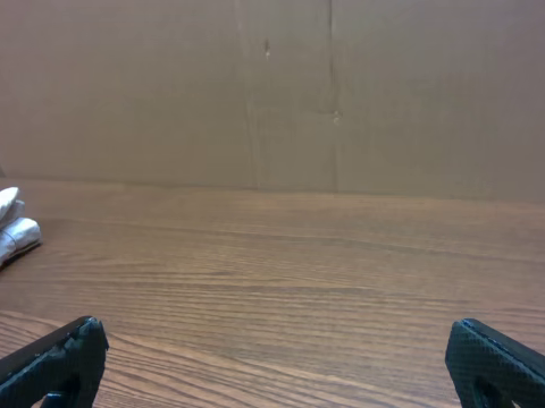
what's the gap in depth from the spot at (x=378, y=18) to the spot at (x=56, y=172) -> 334 millimeters.
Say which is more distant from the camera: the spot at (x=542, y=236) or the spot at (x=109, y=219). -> The spot at (x=109, y=219).
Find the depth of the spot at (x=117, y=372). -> 325 millimeters.
